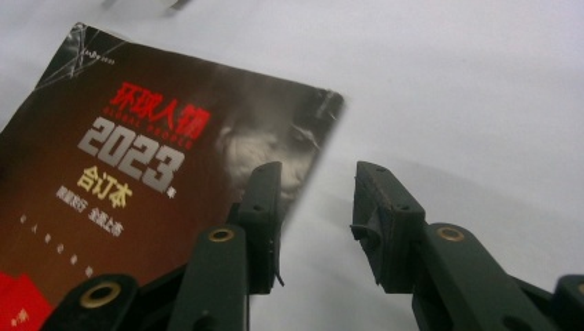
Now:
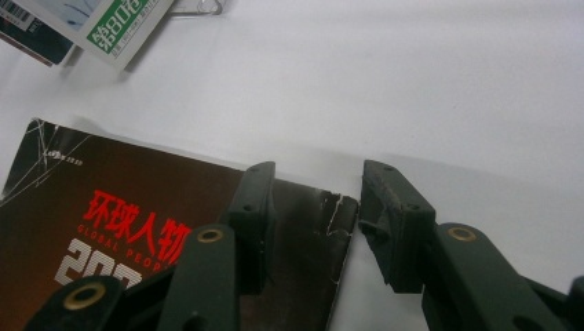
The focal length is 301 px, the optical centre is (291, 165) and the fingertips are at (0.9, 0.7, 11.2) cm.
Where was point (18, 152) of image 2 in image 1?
[59, 49]
